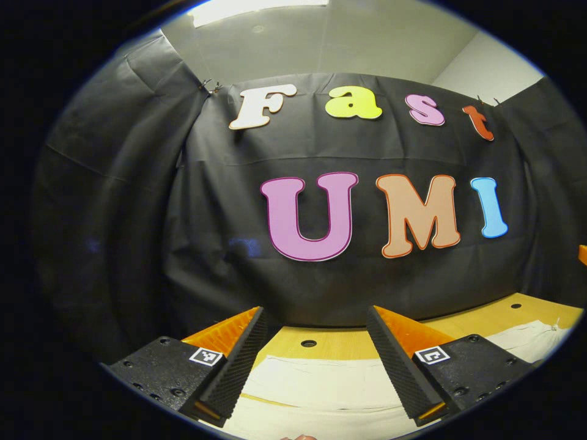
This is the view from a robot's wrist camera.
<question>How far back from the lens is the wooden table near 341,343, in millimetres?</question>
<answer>495 mm.</answer>
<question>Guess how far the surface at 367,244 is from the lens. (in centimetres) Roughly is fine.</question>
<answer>56 cm.</answer>
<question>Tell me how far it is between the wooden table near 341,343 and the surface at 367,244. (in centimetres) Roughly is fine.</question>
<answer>38 cm.</answer>
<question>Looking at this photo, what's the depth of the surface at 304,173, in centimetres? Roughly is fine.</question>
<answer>64 cm.</answer>
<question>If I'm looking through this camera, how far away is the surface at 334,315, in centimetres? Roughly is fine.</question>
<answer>58 cm.</answer>
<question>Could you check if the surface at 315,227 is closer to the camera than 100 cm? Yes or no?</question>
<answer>Yes.</answer>
